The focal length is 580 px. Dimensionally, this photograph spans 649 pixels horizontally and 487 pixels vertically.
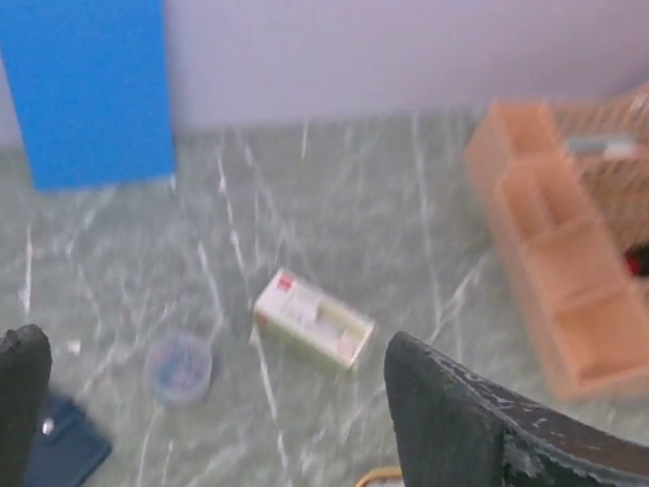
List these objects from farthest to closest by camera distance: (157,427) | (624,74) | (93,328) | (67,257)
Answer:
(624,74) → (67,257) → (93,328) → (157,427)

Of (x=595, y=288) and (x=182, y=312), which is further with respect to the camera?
(x=595, y=288)

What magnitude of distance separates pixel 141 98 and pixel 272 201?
0.186 m

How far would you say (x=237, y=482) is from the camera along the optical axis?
19.78 inches

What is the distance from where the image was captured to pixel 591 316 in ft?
2.089

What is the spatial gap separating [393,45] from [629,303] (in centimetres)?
37.3

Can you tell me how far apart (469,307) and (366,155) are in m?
0.228

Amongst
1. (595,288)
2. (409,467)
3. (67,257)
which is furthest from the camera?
(595,288)

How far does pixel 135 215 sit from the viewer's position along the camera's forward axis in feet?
2.074

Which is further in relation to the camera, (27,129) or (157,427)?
(27,129)

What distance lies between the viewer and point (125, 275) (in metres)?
0.590

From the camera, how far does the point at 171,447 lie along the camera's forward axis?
506 millimetres

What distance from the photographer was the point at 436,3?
67.3cm

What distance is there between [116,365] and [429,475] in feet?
1.573

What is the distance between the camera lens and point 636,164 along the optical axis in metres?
0.734

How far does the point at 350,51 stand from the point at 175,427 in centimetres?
45.9

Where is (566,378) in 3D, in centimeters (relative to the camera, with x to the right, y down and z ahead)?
(23.4, 13.3, 59.9)

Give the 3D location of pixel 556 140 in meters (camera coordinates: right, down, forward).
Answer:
(0.256, -0.114, 0.697)

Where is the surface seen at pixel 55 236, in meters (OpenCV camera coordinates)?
(-0.292, -0.009, 0.597)

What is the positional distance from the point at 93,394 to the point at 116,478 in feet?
0.265

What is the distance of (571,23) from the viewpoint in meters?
0.757

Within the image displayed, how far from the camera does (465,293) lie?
66.4cm
